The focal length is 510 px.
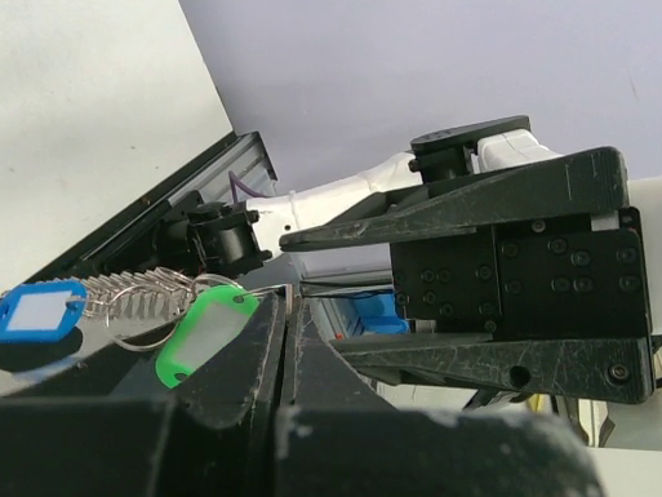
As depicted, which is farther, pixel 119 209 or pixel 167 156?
pixel 167 156

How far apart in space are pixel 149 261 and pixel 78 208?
102 millimetres

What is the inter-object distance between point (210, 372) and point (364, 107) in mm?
733

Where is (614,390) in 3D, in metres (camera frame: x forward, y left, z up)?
(0.169, -0.093, -0.046)

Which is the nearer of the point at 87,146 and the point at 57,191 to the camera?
the point at 57,191

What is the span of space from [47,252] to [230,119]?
446 millimetres

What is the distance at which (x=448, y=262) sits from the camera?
21.3 centimetres

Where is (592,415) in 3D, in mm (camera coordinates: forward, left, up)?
(2583, -1309, -833)

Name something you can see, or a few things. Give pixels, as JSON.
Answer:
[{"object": "green tag", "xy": [204, 336]}, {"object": "blue tag", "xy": [36, 314]}]

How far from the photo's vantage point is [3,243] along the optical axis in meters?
0.450

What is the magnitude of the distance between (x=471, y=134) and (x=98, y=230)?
0.416m

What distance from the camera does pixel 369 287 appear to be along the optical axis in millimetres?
885

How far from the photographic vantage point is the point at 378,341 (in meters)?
0.183

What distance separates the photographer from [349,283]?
0.903m

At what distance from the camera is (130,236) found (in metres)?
0.574

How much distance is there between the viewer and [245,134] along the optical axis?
83.9 cm

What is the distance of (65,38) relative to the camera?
21.06 inches

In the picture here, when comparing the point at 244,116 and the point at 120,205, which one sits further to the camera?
the point at 244,116
